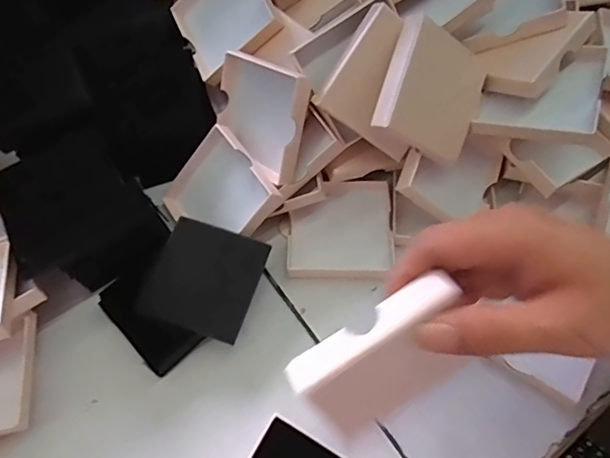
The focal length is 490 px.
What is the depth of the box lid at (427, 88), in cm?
34.0
